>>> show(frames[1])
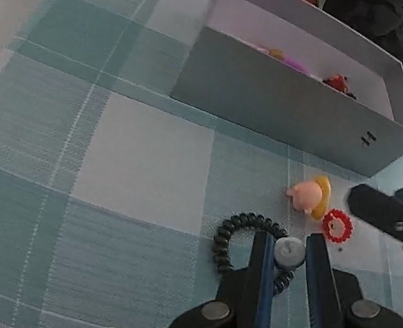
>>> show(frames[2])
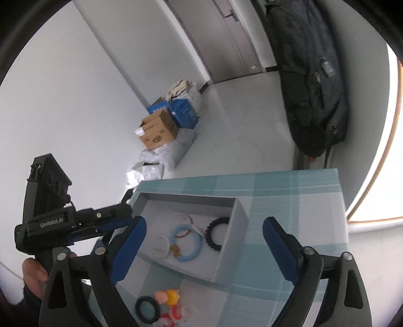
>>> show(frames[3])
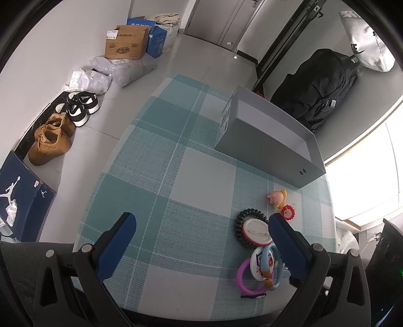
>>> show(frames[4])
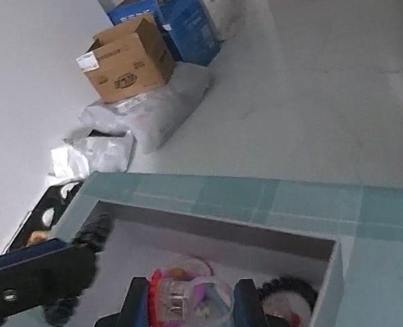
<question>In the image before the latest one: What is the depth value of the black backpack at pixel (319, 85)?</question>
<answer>roughly 33.2 centimeters</answer>
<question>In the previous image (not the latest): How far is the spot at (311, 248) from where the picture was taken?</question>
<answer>roughly 6.0 centimeters</answer>
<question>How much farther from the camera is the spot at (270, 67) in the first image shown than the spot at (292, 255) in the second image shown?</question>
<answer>12.3 centimeters</answer>
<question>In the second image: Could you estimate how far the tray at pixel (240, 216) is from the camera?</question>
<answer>roughly 17.0 centimeters</answer>
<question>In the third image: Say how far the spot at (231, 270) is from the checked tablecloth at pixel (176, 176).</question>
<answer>roughly 12.2 centimeters</answer>
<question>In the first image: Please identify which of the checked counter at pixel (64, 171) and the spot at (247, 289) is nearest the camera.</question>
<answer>the spot at (247, 289)</answer>
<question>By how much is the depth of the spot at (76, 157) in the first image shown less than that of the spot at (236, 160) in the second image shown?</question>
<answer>71.4 centimeters</answer>
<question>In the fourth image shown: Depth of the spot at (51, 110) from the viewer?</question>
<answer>roughly 108.4 centimeters</answer>
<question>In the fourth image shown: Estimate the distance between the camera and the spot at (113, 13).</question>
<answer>roughly 122.9 centimeters</answer>
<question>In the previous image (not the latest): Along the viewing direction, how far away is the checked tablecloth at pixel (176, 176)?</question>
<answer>roughly 17.1 centimeters</answer>
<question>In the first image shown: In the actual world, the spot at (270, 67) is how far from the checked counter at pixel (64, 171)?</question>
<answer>roughly 12.7 centimeters</answer>
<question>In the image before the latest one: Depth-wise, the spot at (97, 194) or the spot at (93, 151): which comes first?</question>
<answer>the spot at (97, 194)</answer>
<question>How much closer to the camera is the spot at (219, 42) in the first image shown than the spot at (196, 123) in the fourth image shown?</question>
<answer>93.7 centimeters</answer>
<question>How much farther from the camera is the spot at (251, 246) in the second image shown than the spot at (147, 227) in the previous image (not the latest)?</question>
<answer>4.2 centimeters</answer>
